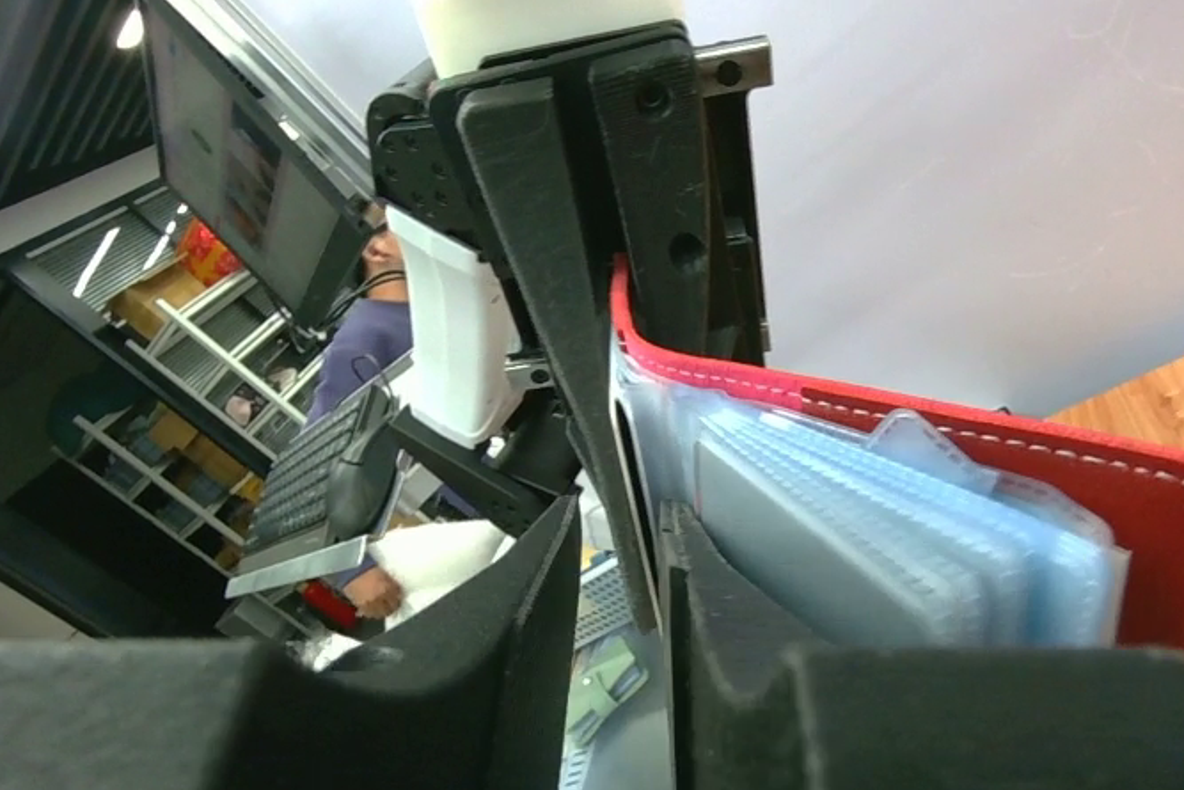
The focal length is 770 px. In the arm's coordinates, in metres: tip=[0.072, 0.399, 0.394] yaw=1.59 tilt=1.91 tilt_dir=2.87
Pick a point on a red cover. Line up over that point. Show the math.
Red cover: at (1179, 501)
Where the gripper would land: below the image
Offset right in the image: about 0.076 m
Offset up in the image: about -0.040 m, after correcting for the viewing angle (in raw pixels, the point is above the landing spot)
Image right, in the arm's axes = (cos(yaw), sin(yaw)) = (cos(1.59), sin(1.59)) = (-0.019, 1.000)
Image up, in the arm's axes = (-sin(yaw), cos(yaw)) = (-1.000, -0.019)
Move = offset right * image right + offset up * image up = 0.076 * (-0.019, 1.000) + (-0.040) * (-1.000, -0.019) = (0.039, 0.077) m
Target = tip + move = (0.072, 0.399) + (0.039, 0.077) = (0.111, 0.476) m
Distance to move = sqrt(0.039^2 + 0.077^2) = 0.086 m
Lined up to begin with (within 0.02 m)? 0.086 >= 0.02, so no
